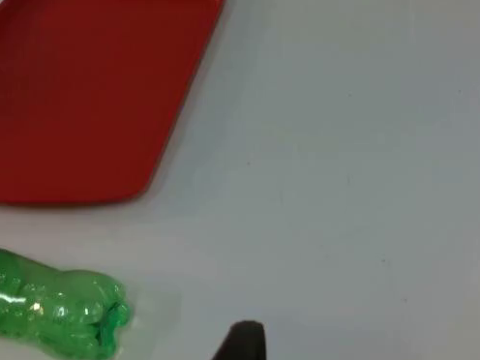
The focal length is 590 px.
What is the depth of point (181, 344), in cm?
42.1
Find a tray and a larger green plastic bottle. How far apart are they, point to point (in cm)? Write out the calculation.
Tray: pixel (95, 43), depth ≈ 65.4 cm
Larger green plastic bottle: pixel (70, 313), depth ≈ 39.0 cm
Gap across the image ≈ 25.7 cm
Depth gap = 65.4 - 39.0 = 26.4 cm
Total distance = √(gap across the image² + depth gap²) = √(25.7² + 26.4²) = 36.8 cm
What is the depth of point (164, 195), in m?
0.511
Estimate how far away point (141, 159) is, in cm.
53.8
